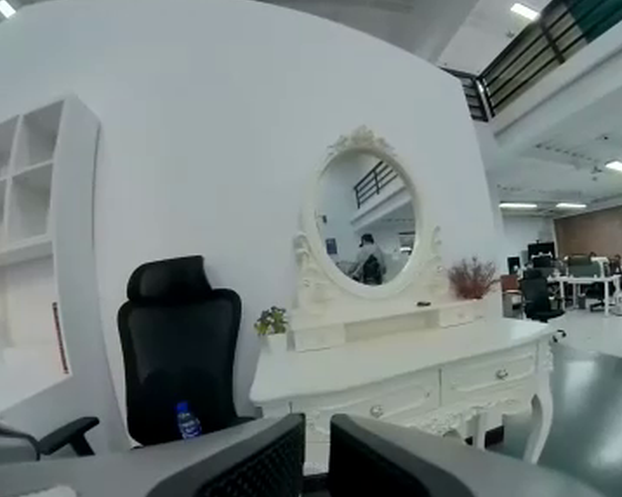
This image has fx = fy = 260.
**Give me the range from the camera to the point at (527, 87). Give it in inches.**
87.4 in

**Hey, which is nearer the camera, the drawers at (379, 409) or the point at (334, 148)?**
the drawers at (379, 409)

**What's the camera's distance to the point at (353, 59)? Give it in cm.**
120.0 cm

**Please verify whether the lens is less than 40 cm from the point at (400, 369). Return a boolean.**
false

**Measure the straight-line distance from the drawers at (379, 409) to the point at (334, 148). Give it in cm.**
93.3 cm

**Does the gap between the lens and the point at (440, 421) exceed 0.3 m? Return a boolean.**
true

